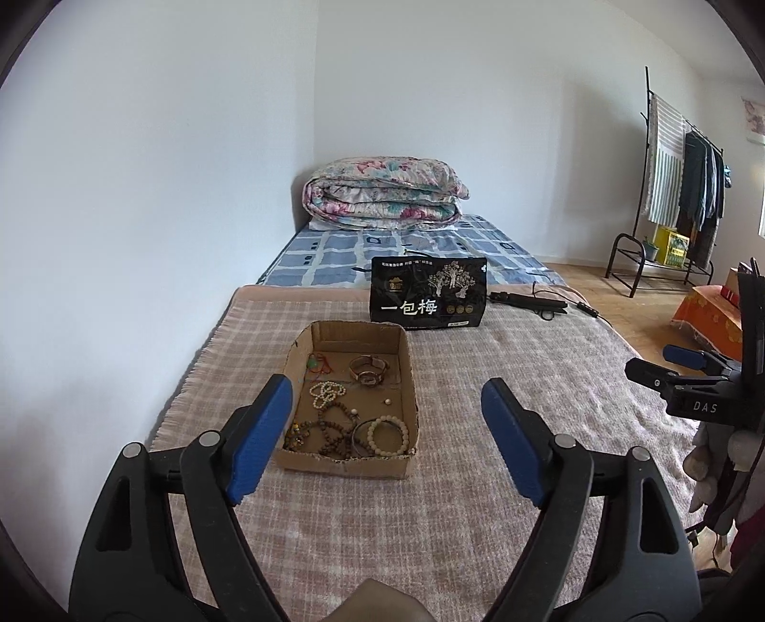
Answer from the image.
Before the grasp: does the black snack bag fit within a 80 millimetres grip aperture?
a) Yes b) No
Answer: b)
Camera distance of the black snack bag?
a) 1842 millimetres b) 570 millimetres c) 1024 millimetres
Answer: b)
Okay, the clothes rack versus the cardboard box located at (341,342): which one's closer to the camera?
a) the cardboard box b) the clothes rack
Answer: a)
